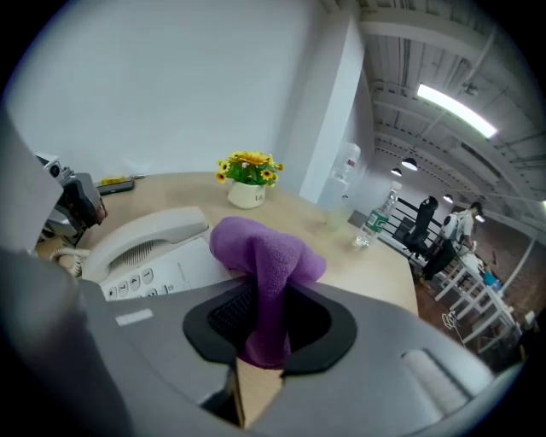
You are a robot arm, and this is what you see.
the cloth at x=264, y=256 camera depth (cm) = 10
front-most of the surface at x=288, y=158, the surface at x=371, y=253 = surface at x=371, y=253
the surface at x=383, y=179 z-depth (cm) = 407
